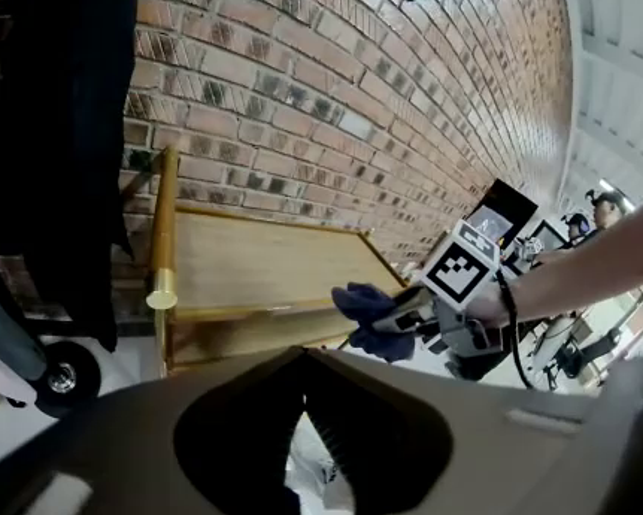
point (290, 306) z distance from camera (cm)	41.1
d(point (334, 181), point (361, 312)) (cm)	49.2
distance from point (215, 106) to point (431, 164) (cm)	85.1
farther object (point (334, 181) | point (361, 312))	point (334, 181)
